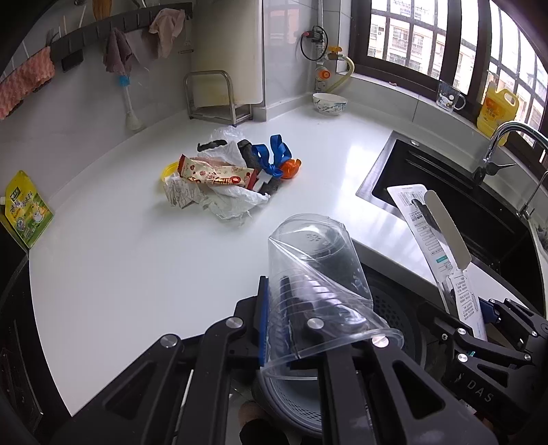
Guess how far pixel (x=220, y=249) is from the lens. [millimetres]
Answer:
Roughly 271 millimetres.
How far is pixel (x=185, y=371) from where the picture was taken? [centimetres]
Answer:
The camera is 6.1 centimetres from pixel (x=185, y=371).
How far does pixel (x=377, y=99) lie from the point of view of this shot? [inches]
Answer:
Roughly 22.6 inches.
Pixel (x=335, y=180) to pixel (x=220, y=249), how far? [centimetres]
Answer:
Best guess: 23.7 centimetres.
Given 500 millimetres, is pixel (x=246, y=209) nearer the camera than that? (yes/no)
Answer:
Yes.
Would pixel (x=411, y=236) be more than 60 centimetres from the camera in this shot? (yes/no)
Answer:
No.
